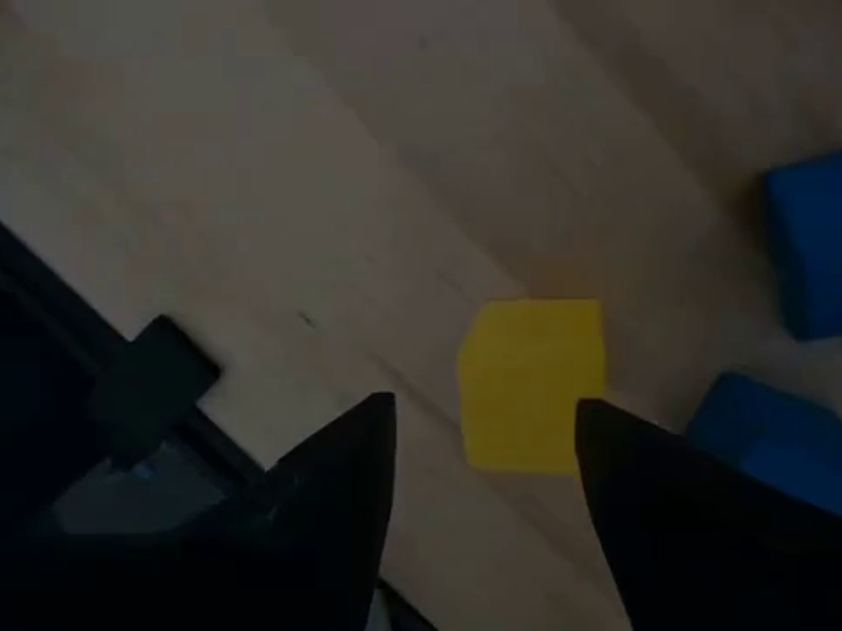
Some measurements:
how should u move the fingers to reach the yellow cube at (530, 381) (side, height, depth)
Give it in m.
0.009 right; 0.001 up; 0.014 forward
